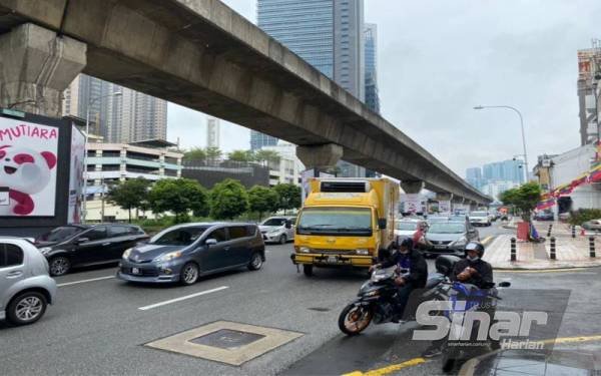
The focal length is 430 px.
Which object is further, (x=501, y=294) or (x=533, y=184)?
(x=533, y=184)

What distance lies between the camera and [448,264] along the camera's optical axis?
654 cm

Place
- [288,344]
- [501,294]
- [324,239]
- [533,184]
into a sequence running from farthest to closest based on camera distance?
1. [533,184]
2. [324,239]
3. [501,294]
4. [288,344]

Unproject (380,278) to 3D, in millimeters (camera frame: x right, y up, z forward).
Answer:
(1176, -1332, 6367)

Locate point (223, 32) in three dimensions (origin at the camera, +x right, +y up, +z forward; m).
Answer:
(-2.36, 4.78, 13.28)

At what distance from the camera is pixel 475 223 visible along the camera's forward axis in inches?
1957

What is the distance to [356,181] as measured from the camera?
13.7m

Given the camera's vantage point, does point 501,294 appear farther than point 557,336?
Yes

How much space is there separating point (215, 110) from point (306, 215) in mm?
8096

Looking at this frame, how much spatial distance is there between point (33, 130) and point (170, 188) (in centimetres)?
2710

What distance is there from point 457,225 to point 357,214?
9.22m

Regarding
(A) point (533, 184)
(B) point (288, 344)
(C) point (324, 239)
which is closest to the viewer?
(B) point (288, 344)

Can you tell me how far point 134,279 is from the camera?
1027 centimetres

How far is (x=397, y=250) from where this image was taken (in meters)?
6.91

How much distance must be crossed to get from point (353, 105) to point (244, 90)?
7.78 metres

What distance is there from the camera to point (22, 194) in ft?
44.2

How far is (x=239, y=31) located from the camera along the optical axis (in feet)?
45.4

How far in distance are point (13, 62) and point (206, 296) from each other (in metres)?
8.17

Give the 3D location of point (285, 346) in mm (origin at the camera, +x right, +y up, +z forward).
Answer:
(-200, -2181, 5941)

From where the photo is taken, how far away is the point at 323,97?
20281mm

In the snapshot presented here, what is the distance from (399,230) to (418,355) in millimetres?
15395

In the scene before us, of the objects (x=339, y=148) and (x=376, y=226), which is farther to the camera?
(x=339, y=148)

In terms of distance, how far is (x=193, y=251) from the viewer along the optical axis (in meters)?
11.1
